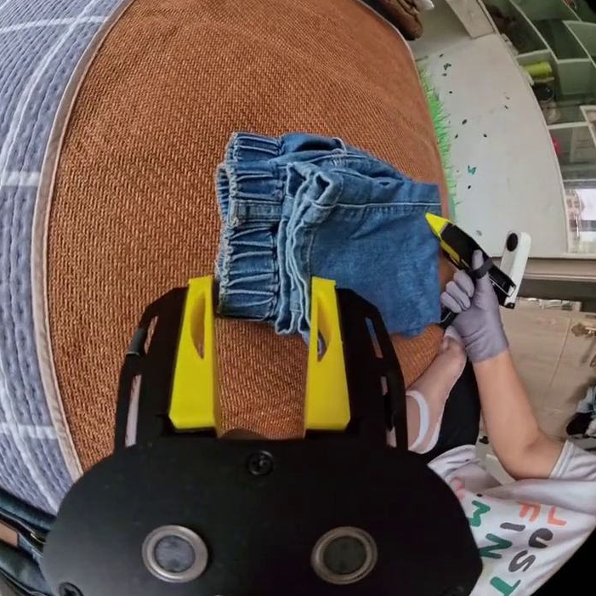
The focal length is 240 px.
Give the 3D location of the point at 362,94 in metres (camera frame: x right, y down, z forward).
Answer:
(0.146, -0.398, 0.365)

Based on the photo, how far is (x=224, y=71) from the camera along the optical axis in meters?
0.209

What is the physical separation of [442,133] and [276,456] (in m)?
2.346

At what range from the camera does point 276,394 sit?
278 millimetres

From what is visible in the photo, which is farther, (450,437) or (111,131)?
(450,437)

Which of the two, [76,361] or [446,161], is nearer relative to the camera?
[76,361]

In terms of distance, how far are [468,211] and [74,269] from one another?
2115mm

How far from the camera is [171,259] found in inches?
8.08

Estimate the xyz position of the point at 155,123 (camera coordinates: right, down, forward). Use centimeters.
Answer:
(-14.2, -17.9, 17.4)

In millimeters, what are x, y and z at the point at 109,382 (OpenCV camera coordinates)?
(-175, 85, 174)

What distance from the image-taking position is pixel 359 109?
1.177ft

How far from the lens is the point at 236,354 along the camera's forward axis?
24.2 cm

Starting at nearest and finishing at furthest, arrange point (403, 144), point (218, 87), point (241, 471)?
point (241, 471) → point (218, 87) → point (403, 144)

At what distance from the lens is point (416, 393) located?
50.8 cm

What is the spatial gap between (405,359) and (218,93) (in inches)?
22.16

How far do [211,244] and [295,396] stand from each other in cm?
21.0

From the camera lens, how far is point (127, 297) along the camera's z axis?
0.600ft

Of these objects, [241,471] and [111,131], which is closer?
[241,471]

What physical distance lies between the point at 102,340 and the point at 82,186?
14.6 centimetres

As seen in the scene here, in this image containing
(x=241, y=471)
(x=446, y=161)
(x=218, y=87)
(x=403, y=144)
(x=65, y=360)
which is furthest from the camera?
(x=446, y=161)

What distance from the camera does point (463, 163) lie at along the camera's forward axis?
1.442 meters

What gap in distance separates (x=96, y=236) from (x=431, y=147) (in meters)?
0.788

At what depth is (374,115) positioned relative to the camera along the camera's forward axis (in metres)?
0.385
